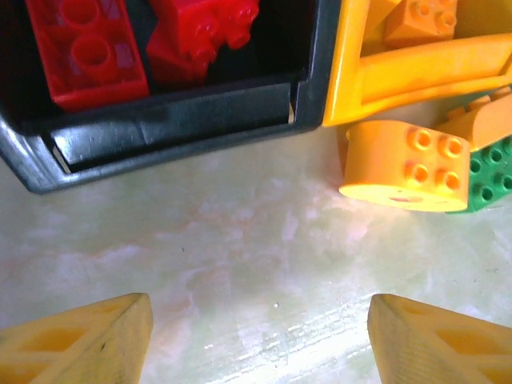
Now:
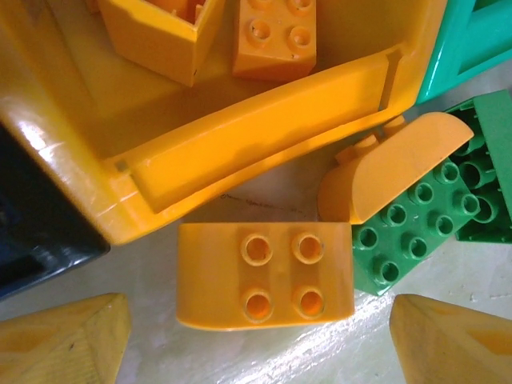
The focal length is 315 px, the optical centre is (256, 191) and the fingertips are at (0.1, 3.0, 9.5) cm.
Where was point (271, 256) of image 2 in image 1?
[429, 147]
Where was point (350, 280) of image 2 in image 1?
[467, 184]
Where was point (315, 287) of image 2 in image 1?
[455, 173]
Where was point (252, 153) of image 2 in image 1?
[418, 83]
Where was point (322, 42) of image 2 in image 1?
[456, 29]
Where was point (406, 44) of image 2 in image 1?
out of view
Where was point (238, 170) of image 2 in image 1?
[409, 92]
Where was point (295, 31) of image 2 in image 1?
[444, 14]
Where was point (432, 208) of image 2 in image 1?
out of view
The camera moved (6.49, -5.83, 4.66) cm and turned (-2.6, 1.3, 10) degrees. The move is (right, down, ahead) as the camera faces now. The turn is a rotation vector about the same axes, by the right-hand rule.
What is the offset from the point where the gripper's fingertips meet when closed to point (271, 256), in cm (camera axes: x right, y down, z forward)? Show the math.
Match in image 1: (429, 147)
Lens distortion: small
With the camera's turn undone = (429, 147) rotated by (2.6, -1.3, -10) degrees = (410, 104)
Shift in y = 104 - 256 = -152 px
Pixels from centre = 104 - 191 = -87 px
Depth = (focal length * move down - pixels from centre * move ahead) / shift = (315 * (-5.83) - (-87) * 4.66) / (-152) = (-1836.45 - (-405.42)) / (-152) = -1431.03 / (-152) = 9.4 cm
Right of the camera = (x - centre x) * depth / focal length = (271 - 256) * 9.4 / 315 = 0.4 cm
Down from the camera = (y - centre y) * depth / focal length = (256 - 191) * 9.4 / 315 = 1.9 cm
Offset = (right, down, depth) - fingertips = (0.4, 1.9, 9.4) - (0.1, 3.0, 9.5) = (0.3, -1.1, -0.1) cm
Between the fingers? yes
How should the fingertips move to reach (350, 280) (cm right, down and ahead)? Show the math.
Match in image 1: (467, 184)
Lens distortion: small
With the camera's turn undone = (467, 184) rotated by (2.6, -1.3, -10) degrees = (452, 134)
Shift in y = 134 - 280 = -146 px
Pixels from centre = 134 - 191 = -57 px
Depth = (focal length * move down - pixels from centre * move ahead) / shift = (315 * (-5.83) - (-57) * 4.66) / (-146) = (-1836.45 - (-265.62)) / (-146) = -1570.83 / (-146) = 10.8 cm
Right of the camera = (x - centre x) * depth / focal length = (350 - 256) * 10.8 / 315 = 3.2 cm
Down from the camera = (y - centre y) * depth / focal length = (280 - 191) * 10.8 / 315 = 3.1 cm
Offset = (right, down, depth) - fingertips = (3.2, 3.1, 10.8) - (0.1, 3.0, 9.5) = (3.1, 0.1, 1.3) cm
Between the fingers? maybe
